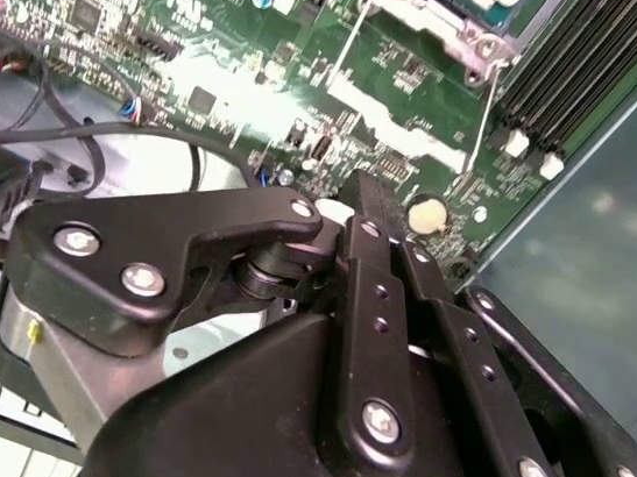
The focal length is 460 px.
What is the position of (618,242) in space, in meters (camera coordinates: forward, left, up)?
(0.226, -0.151, -0.002)

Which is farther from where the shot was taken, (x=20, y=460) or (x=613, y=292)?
(x=20, y=460)

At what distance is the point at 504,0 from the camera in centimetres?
17.9

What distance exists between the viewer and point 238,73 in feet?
0.69

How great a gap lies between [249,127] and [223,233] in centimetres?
14.0

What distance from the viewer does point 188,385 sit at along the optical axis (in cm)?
6.3

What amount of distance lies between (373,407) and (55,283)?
0.158 ft

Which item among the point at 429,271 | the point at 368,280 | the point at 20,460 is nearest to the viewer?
the point at 368,280

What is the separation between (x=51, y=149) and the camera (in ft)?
0.82

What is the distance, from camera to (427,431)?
0.247 feet

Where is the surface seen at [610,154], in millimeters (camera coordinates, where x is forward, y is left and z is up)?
(201, -131, 38)

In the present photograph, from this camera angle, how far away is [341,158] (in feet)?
0.74

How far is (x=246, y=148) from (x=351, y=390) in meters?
0.18

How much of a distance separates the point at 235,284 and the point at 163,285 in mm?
38

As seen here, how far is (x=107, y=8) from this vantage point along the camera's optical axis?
0.654ft

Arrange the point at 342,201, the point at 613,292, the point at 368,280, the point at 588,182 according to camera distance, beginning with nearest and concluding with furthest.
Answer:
the point at 368,280, the point at 342,201, the point at 588,182, the point at 613,292

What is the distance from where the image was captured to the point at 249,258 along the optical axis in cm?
10.9

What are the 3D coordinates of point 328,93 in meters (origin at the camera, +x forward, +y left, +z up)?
(0.211, -0.005, 0.066)

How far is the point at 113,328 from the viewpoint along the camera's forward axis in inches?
2.62

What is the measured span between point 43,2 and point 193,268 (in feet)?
0.59

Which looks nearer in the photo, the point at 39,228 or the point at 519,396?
the point at 39,228

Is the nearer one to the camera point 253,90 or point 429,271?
point 429,271

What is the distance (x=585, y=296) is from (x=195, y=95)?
227 millimetres
